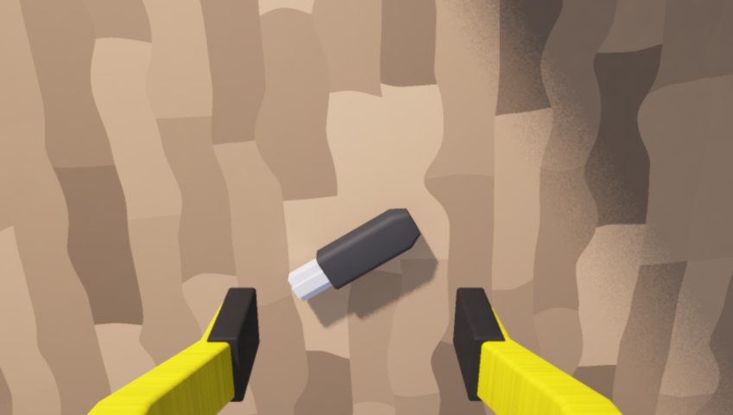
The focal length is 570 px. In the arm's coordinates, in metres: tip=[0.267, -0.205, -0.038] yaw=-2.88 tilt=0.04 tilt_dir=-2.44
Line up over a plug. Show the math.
Plug: at (356, 253)
Going straight down, the gripper lands at: (352, 256)
Gap right in the picture ~ 0.002 m
Gap up in the picture ~ 0.001 m
Picture right, in the arm's axes = (cos(yaw), sin(yaw)) = (cos(-2.88), sin(-2.88)) = (-0.966, -0.259)
Picture up, in the arm's axes = (-sin(yaw), cos(yaw)) = (0.259, -0.966)
Move = gap right * picture right + gap up * picture up = 0.002 * (-0.966, -0.259) + 0.001 * (0.259, -0.966) = (-0.002, -0.001) m
Goal = tip + move = (0.267, -0.205) + (-0.002, -0.001) = (0.265, -0.206) m
Length of the move = sqrt((-0.002)**2 + (-0.001)**2) = 0.002 m
Lined up already (within 0.02 m)? 0.002 < 0.02, so yes
